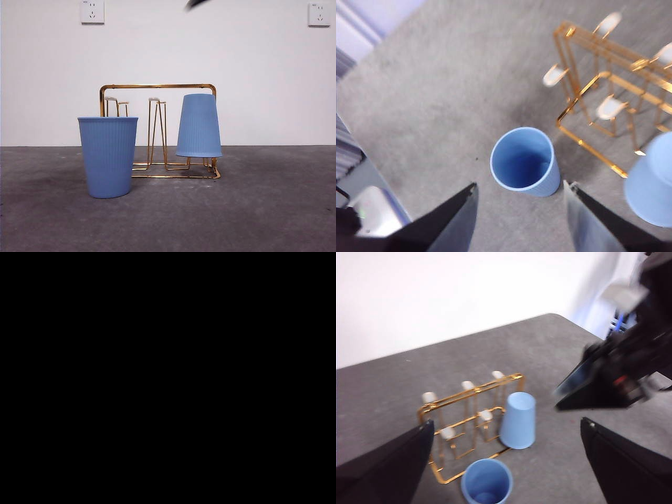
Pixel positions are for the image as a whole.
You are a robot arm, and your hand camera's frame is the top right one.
1. lateral/vertical alignment correction for the rack at (610, 80)
A. left: 0.144m; up: 0.003m B. right: 0.144m; up: 0.003m
B
2. Distance the end effector must still advance to draw even with the upright cup at (525, 161)?
A. 0.182m B. 0.263m C. 0.379m D. 0.126m
B
3. Are the gripper fingertips closer than 0.08m to the upside-down cup at (666, 177)?
A. Yes B. No
B
4. Forward gap along the gripper's axis between gripper tips and the rack at (610, 80)?
A. 0.346m B. 0.177m
A
